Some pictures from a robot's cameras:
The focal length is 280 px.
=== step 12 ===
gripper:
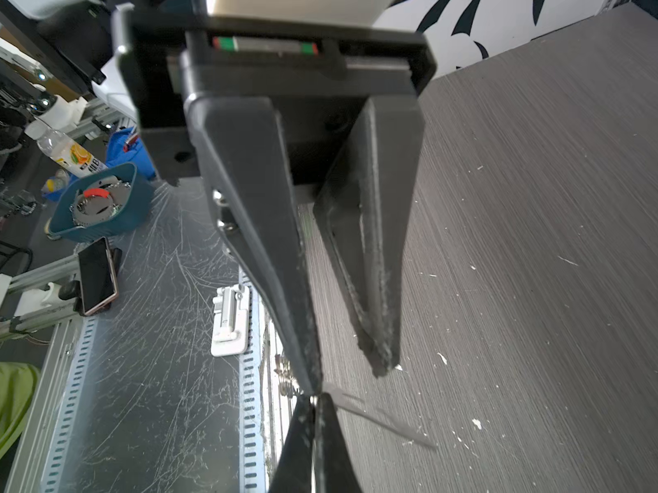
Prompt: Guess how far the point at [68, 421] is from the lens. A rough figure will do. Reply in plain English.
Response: Relative to the camera, the point at [68, 421] sits at a depth of 0.47 m.

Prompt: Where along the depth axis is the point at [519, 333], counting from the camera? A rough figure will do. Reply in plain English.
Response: The point at [519, 333] sits 0.37 m from the camera.

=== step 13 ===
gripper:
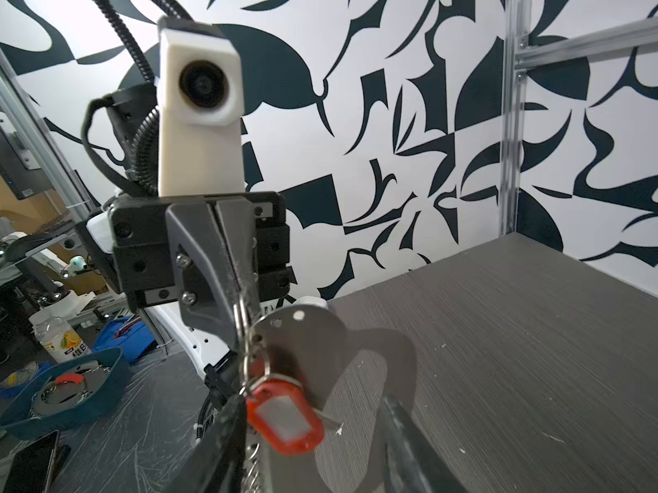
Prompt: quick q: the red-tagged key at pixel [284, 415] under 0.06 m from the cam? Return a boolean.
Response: False

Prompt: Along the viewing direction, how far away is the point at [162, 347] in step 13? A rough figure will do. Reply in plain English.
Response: In camera coordinates, the point at [162, 347] in step 13 has a depth of 0.72 m.

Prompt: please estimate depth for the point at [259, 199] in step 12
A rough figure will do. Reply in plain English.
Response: The camera sees the point at [259, 199] in step 12 at a depth of 0.07 m.

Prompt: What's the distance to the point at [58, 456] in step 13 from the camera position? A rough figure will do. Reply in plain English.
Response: Relative to the camera, the point at [58, 456] in step 13 sits at a depth of 0.50 m.

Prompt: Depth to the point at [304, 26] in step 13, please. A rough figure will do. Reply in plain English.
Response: The point at [304, 26] in step 13 has a depth from the camera of 0.56 m.

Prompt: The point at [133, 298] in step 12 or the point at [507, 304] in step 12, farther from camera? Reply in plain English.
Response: Of the pair the point at [133, 298] in step 12 and the point at [507, 304] in step 12, the one farther out is the point at [133, 298] in step 12.

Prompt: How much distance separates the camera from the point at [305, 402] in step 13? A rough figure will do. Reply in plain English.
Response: The point at [305, 402] in step 13 appears at a camera distance of 0.10 m.

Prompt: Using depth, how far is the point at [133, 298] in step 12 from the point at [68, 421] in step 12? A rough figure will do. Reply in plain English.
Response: The 3D distance between the point at [133, 298] in step 12 and the point at [68, 421] in step 12 comes to 0.22 m.

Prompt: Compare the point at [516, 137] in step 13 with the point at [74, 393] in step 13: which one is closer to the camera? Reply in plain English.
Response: The point at [516, 137] in step 13 and the point at [74, 393] in step 13 differ in depth, and the closer of them is the point at [74, 393] in step 13.

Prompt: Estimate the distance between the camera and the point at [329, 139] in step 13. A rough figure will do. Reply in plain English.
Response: The camera depth at the point at [329, 139] in step 13 is 0.66 m.

